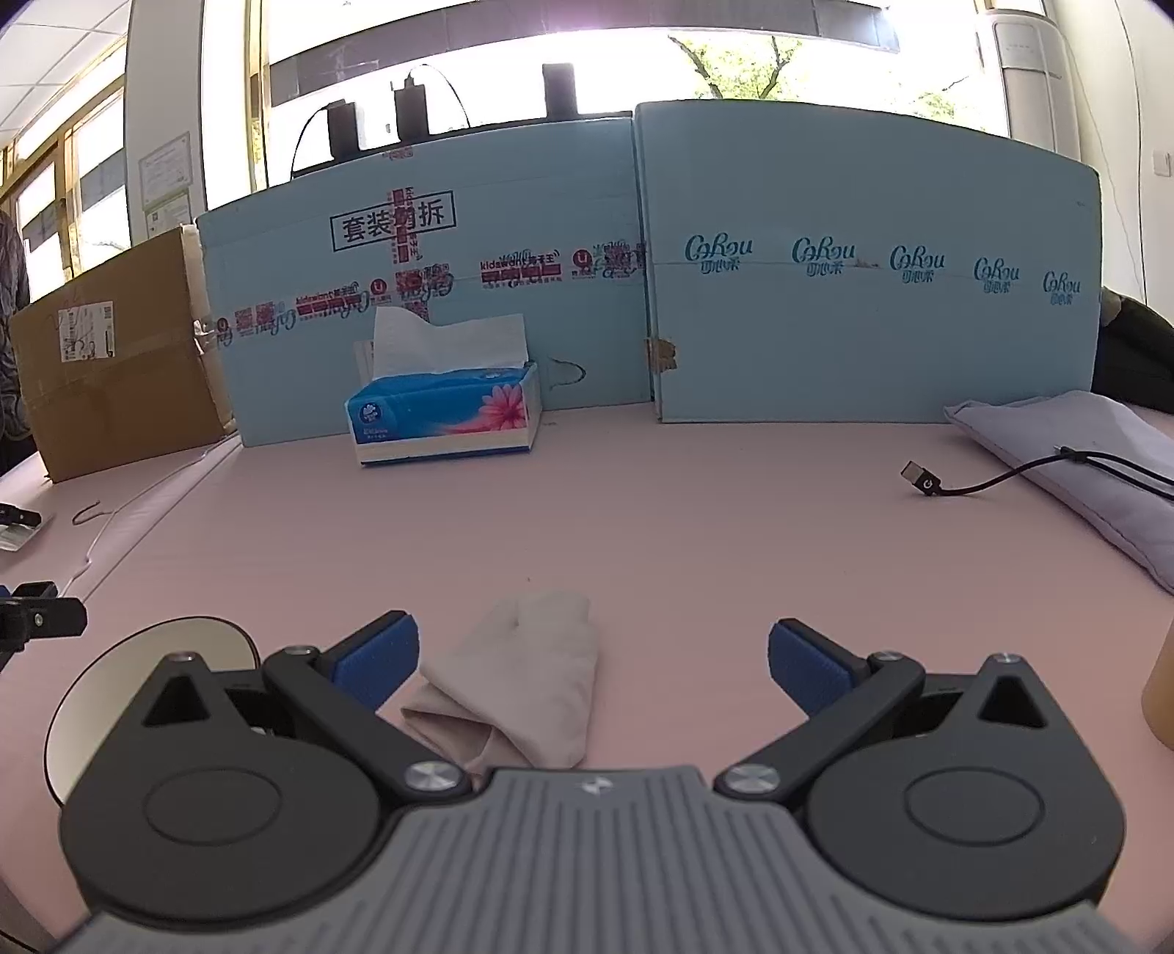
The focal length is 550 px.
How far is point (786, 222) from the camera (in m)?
0.376
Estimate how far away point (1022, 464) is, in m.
0.313
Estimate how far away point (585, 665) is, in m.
0.212
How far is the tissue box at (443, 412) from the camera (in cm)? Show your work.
Physical size ≈ 6.7 cm
Opposite edges: (440, 374), (448, 455)
Apparent size = sqrt((448 - 440)^2 + (455 - 374)^2) = 81 px
Depth = focal length * physical size / apparent size = 550 * 6.7 / 81 = 45.5 cm
